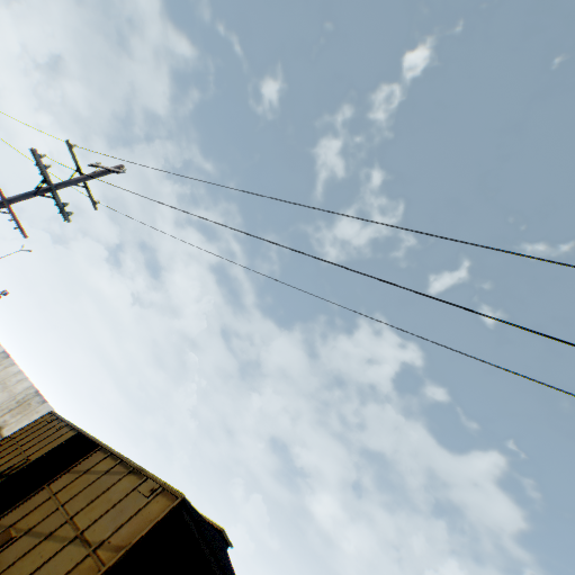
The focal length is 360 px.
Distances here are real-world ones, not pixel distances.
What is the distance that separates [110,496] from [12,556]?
80.3 inches

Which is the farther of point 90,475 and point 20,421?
point 20,421

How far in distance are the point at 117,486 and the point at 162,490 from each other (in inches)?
64.0

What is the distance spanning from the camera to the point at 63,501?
27.9 ft

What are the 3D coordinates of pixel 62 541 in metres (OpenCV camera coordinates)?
(-4.66, 5.25, 7.04)

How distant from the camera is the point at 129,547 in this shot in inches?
241

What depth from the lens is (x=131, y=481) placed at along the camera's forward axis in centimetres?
826

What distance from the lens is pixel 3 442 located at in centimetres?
1454

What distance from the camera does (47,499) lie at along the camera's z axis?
880cm

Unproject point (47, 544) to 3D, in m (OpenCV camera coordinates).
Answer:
(-5.04, 5.38, 7.14)

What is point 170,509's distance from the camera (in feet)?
22.0

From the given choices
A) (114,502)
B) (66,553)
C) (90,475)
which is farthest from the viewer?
(90,475)

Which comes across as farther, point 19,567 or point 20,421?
point 20,421

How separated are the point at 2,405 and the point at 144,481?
74.7ft

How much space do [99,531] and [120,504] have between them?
645mm

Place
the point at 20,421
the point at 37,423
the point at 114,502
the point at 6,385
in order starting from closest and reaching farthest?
the point at 114,502, the point at 37,423, the point at 20,421, the point at 6,385

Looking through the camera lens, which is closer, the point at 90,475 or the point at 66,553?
the point at 66,553

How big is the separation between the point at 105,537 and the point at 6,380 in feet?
84.4

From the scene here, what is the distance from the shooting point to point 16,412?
23.2m

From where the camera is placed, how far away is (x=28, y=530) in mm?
7806

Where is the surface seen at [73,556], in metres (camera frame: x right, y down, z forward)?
(-4.11, 5.15, 6.51)

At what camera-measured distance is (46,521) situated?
26.0ft

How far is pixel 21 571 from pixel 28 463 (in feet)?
19.7
